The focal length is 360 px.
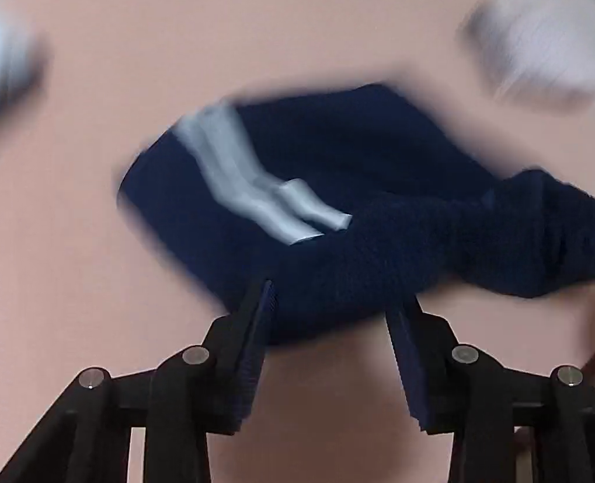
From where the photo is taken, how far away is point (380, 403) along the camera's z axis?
9.18 inches

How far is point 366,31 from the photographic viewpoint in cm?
38.3

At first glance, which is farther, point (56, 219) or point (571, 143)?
point (571, 143)

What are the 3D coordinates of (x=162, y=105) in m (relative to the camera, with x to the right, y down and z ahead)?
(-0.121, -0.116, 0.292)

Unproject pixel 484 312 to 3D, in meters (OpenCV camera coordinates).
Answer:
(0.153, 0.064, 0.274)

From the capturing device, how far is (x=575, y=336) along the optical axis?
0.925 feet

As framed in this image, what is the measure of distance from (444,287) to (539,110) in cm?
32.8

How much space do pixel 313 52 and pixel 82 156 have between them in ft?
0.827

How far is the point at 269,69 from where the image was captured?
0.329m

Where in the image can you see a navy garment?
(336, 170)

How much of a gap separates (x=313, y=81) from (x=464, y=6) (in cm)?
38.2

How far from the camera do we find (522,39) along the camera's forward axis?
0.392 m

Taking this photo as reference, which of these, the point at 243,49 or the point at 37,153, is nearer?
the point at 37,153

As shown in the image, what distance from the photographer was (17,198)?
23.5 centimetres

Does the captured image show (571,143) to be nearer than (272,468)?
No

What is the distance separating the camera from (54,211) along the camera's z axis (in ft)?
0.784

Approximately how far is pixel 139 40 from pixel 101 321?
279 millimetres

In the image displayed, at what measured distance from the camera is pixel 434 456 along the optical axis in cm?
22.3
